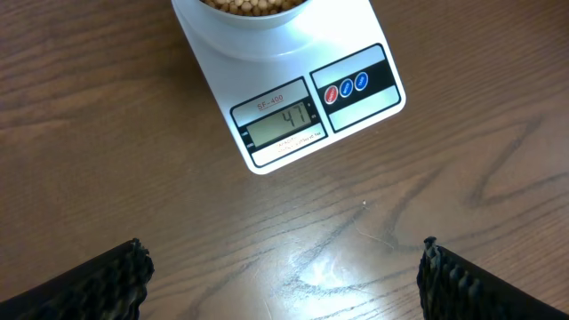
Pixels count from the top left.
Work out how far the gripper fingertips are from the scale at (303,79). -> 0.176 m.
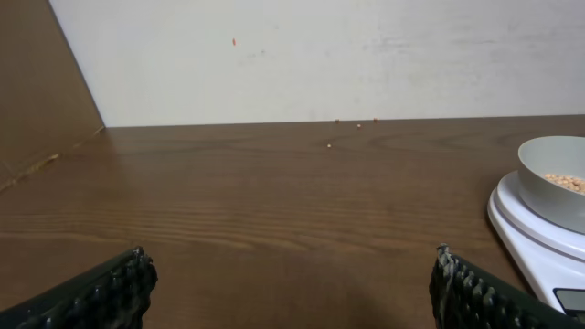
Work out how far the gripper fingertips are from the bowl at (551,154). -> 0.356 m.
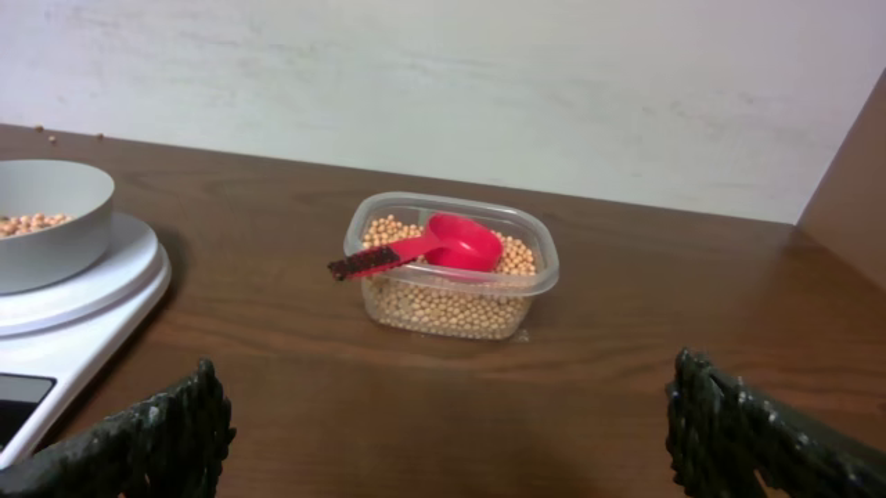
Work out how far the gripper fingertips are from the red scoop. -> 0.259 m.
